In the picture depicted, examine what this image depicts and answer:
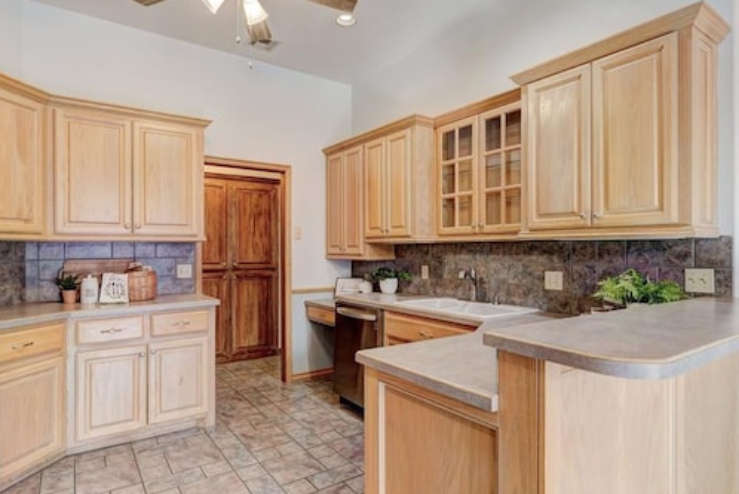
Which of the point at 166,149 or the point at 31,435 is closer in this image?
the point at 31,435

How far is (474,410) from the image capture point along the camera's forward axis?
1.14 metres

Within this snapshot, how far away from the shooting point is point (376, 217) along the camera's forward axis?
12.3ft

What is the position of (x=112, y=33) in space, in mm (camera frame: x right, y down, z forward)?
(-2024, -1675, 3385)

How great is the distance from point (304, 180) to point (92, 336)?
7.69ft

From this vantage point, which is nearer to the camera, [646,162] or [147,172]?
[646,162]

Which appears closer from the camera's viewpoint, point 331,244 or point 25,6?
point 25,6

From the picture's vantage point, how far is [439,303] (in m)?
3.41

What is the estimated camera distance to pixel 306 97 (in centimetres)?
438

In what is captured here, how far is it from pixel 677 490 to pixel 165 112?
382cm

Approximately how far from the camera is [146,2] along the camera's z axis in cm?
236

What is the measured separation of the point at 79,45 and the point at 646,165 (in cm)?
386

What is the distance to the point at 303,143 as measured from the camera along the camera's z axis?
4.37m

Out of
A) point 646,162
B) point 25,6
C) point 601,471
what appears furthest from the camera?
point 25,6

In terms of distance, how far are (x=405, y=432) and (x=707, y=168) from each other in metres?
1.81

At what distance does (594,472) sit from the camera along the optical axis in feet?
3.66

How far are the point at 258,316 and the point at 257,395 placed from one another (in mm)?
1524

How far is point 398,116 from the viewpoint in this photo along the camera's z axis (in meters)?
4.09

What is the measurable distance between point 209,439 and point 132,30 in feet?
10.5

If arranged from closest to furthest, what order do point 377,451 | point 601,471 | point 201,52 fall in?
point 601,471, point 377,451, point 201,52

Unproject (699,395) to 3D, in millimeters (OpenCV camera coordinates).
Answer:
(1143, 515, 1498)

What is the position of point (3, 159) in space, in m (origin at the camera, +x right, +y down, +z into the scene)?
(-2.17, -0.52, 2.55)

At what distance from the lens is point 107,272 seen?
3244 millimetres
